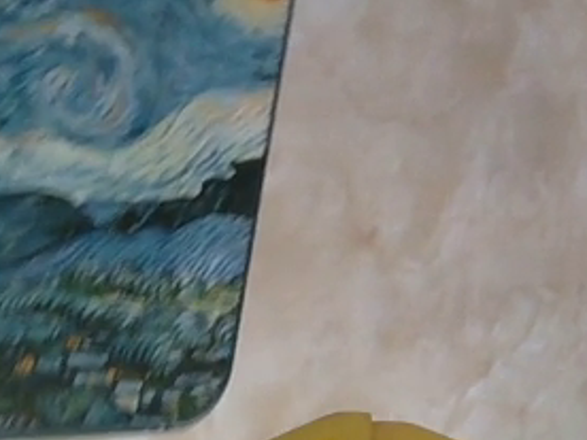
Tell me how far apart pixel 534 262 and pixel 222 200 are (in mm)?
297

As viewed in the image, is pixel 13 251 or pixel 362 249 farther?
pixel 362 249

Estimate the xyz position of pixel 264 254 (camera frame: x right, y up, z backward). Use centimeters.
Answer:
(-1.0, -1.2, -30.9)

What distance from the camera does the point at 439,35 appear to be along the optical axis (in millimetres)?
373

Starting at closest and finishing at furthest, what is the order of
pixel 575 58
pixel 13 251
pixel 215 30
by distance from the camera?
pixel 13 251, pixel 215 30, pixel 575 58

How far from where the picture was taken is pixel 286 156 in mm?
312

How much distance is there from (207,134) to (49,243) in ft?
0.142

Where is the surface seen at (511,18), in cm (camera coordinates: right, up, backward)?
(11.2, 10.4, -41.6)

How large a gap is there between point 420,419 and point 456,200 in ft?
0.335

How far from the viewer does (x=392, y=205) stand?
1.180ft

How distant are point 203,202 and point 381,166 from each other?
0.173m

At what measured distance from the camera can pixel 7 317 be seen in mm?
162

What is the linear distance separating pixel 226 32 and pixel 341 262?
0.163 metres

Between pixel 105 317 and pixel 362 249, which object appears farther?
pixel 362 249

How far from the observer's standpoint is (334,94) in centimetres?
32.9

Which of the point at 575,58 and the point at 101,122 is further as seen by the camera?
the point at 575,58

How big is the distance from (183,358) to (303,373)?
142 millimetres

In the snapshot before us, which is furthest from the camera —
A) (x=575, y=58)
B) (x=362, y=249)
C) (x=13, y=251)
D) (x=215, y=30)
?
(x=575, y=58)

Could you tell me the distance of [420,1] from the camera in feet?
1.188

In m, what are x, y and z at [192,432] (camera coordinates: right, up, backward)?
(-0.033, -0.071, -0.293)

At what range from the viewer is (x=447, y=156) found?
1.266 ft

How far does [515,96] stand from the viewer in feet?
1.394

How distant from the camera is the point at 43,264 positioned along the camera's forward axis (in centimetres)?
16.6
